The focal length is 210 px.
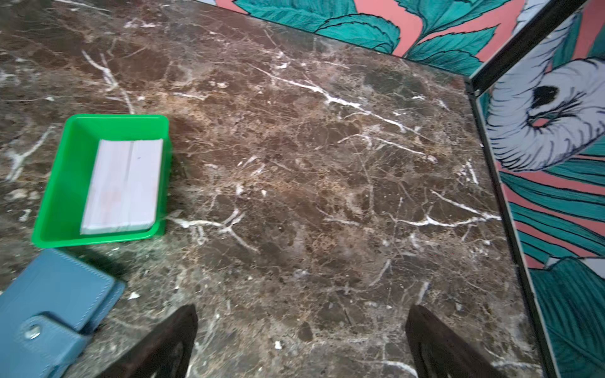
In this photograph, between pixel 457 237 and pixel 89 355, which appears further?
pixel 457 237

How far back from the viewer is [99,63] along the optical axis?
0.30 m

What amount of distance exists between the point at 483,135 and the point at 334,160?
312 mm

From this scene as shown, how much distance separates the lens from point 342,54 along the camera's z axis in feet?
1.33

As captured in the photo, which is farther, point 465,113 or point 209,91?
point 465,113

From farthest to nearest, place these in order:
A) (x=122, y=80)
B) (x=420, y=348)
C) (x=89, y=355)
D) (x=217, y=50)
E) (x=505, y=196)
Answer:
(x=505, y=196), (x=217, y=50), (x=122, y=80), (x=89, y=355), (x=420, y=348)

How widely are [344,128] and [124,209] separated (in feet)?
0.97

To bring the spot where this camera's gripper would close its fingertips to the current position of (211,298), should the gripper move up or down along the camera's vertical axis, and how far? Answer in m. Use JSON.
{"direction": "down", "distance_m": 0.051}

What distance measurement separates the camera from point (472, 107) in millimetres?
423

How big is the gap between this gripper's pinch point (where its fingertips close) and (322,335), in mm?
162

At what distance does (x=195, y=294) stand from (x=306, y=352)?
12.8 centimetres

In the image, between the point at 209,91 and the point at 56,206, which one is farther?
the point at 209,91

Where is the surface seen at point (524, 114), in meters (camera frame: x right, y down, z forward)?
(0.420, -0.140, 0.395)

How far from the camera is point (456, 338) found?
0.07 m

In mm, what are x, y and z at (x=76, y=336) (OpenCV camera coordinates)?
(-189, 112, 179)

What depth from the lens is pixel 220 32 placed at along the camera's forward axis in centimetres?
36.8

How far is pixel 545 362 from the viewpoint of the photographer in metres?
0.26

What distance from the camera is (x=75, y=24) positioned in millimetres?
318

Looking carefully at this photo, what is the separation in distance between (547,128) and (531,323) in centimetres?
29.6

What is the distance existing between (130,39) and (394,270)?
49.6cm

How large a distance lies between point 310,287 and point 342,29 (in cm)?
46.4

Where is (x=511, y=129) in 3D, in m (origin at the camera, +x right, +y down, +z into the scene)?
(0.413, -0.118, 0.412)

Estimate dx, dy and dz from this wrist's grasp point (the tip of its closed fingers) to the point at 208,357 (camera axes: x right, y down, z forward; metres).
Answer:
(-0.088, 0.095, 0.108)

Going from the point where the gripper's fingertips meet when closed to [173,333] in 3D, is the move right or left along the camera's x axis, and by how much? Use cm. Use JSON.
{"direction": "left", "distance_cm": 4.7}

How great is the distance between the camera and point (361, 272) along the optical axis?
0.26m

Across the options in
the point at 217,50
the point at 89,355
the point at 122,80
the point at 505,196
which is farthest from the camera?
the point at 505,196

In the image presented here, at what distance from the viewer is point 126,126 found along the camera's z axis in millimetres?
239
